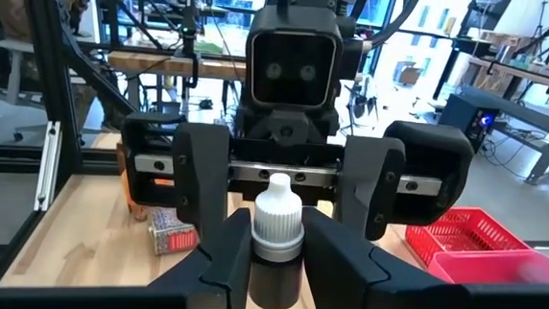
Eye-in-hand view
### Roughly how long would you say the white cap is?
1.1 in

### For my lab report, what is the width of the white cap?
0.5 in

### Depth reading at the white cap?
3.7 in

